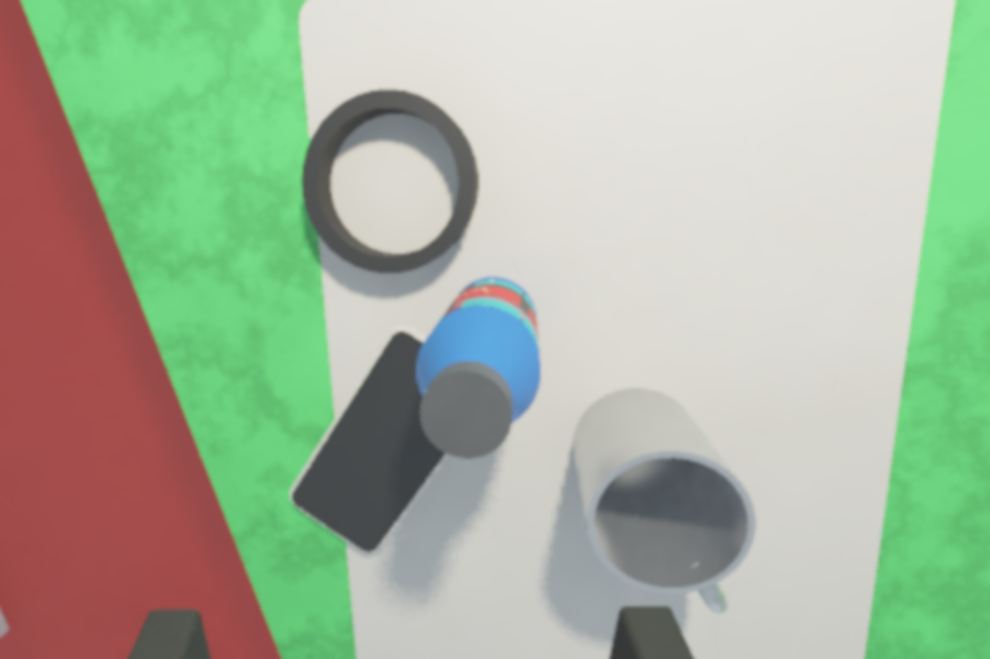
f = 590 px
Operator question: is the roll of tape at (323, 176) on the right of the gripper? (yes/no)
no

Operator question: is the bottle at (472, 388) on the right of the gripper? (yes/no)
yes

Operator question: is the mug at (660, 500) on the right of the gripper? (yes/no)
yes

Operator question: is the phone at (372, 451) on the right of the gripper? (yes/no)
no

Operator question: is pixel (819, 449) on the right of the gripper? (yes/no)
yes

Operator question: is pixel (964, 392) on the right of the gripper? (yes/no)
yes

